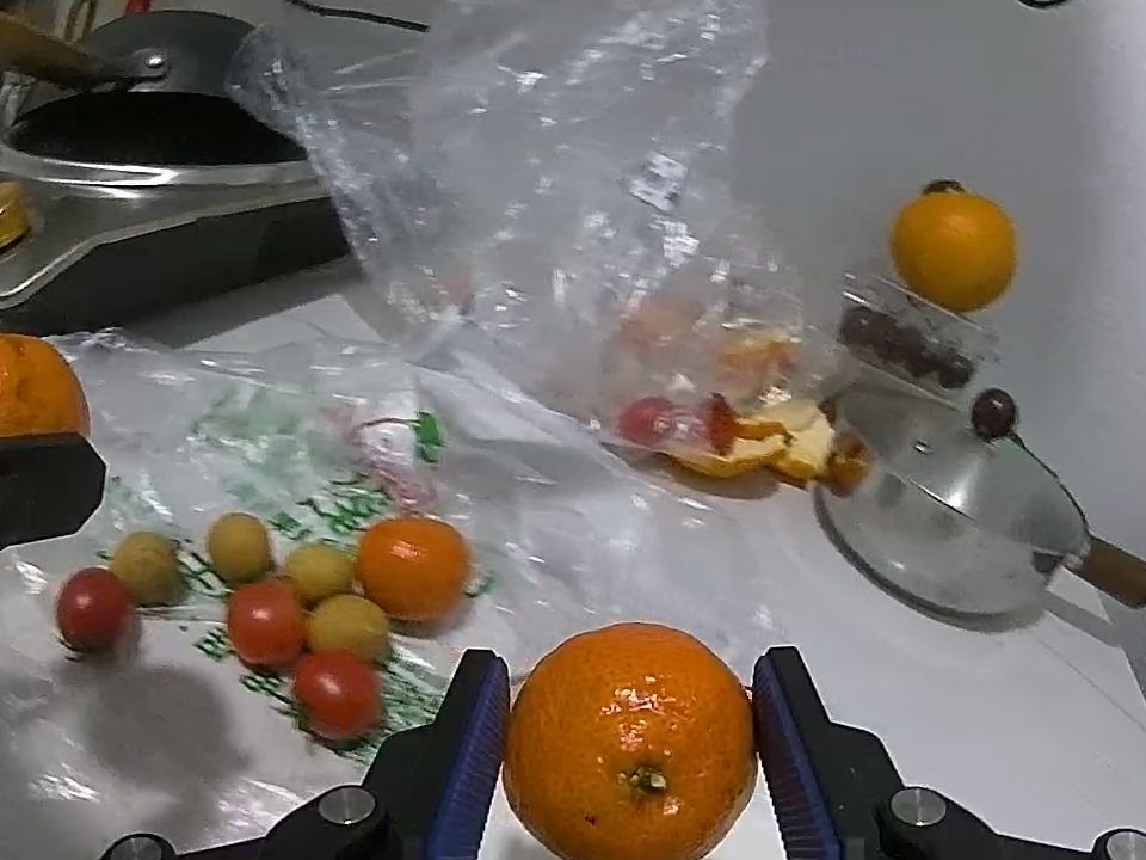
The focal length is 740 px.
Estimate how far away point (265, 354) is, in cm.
31.2
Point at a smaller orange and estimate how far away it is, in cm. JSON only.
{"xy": [411, 561], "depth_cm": 23.9}
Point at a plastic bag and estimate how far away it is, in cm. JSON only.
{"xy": [523, 173], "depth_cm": 35.2}
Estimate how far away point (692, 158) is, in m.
0.37
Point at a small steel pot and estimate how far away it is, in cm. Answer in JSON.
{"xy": [954, 518], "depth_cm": 33.2}
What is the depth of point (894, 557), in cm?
36.0
